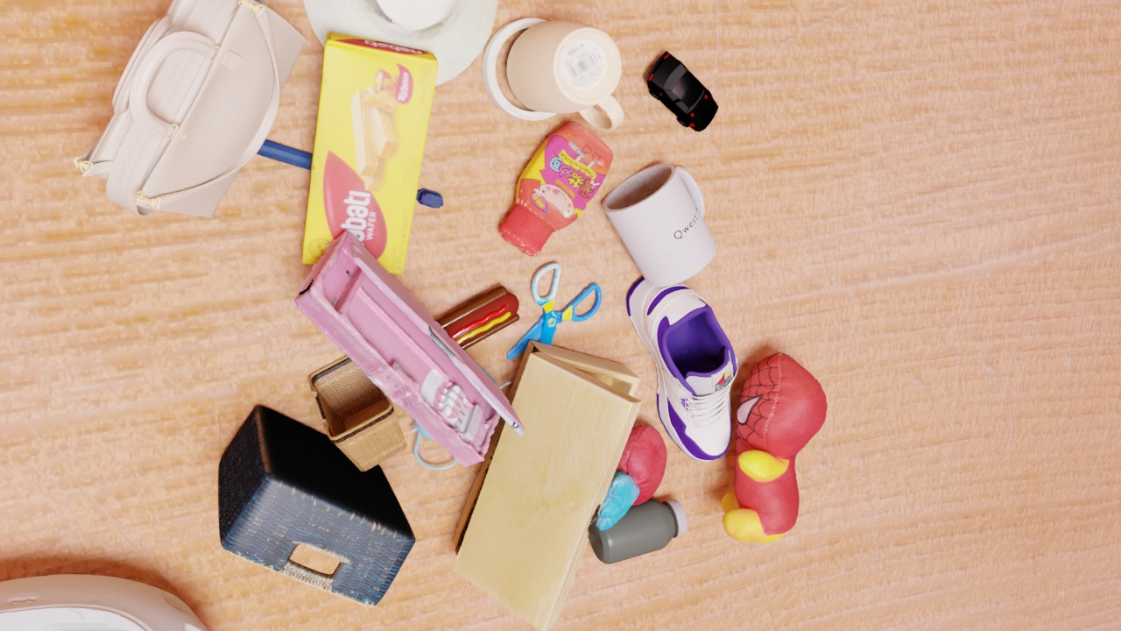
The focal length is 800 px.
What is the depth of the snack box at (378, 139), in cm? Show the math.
Opposite edges: (337, 34), (313, 264)
Real size: about 20.5 cm
Apparent size = sqrt((337 - 313)^2 + (264 - 34)^2) = 231 px
Depth = focal length * real size / apparent size = 800 * 20.5 / 231 = 71.0 cm
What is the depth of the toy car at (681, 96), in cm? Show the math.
Opposite edges: (651, 64), (710, 122)
Real size: about 8.6 cm
Apparent size = sqrt((710 - 651)^2 + (122 - 64)^2) = 83 px
Depth = focal length * real size / apparent size = 800 * 8.6 / 83 = 82.9 cm
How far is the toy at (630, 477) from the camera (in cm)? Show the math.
Opposite edges: (649, 425), (606, 530)
Real size: about 12.7 cm
Apparent size = sqrt((649 - 606)^2 + (530 - 425)^2) = 113 px
Depth = focal length * real size / apparent size = 800 * 12.7 / 113 = 89.9 cm
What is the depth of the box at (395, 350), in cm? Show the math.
Opposite edges: (330, 243), (523, 433)
Real size: about 24.3 cm
Apparent size = sqrt((523 - 330)^2 + (433 - 243)^2) = 271 px
Depth = focal length * real size / apparent size = 800 * 24.3 / 271 = 71.7 cm
